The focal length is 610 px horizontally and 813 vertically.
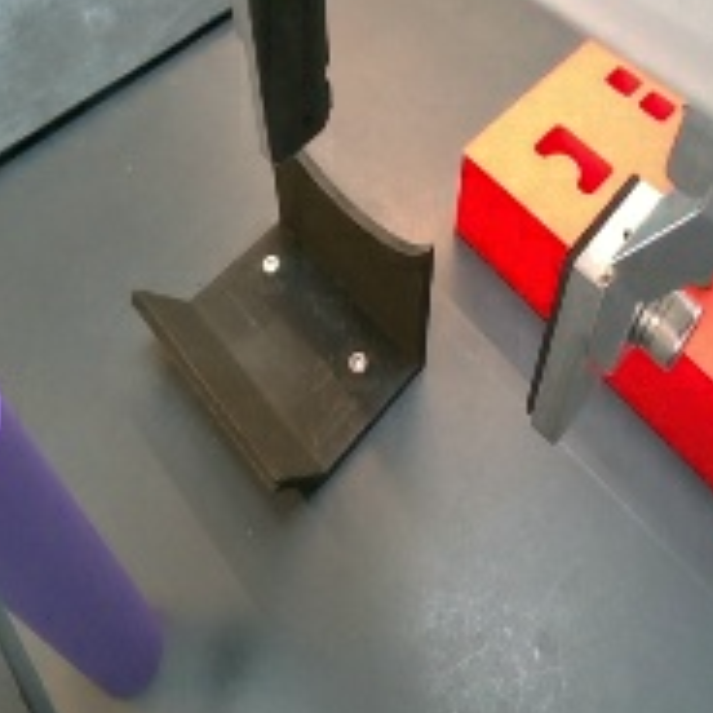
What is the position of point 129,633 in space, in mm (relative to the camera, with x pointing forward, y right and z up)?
(247, -92, -84)

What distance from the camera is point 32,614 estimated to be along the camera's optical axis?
199mm

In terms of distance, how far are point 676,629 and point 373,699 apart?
0.470 ft

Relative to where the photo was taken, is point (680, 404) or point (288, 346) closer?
point (680, 404)

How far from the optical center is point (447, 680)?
0.27 metres

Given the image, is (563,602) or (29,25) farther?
(29,25)

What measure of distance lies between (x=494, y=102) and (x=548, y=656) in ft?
0.97

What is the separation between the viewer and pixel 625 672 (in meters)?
0.27

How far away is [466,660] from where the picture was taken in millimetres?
273

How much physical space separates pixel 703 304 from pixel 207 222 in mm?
293

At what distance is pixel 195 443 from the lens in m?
0.33

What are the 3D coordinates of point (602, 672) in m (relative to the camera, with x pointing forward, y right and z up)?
(0.267, 0.112, -0.108)

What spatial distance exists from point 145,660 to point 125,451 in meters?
0.09

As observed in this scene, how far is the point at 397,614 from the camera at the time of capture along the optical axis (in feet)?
0.93

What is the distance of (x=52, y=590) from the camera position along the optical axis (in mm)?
196

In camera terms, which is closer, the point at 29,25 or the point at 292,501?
the point at 292,501

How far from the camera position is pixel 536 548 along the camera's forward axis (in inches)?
11.56

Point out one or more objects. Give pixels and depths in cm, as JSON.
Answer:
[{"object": "purple peg", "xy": [44, 552], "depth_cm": 18.6}]
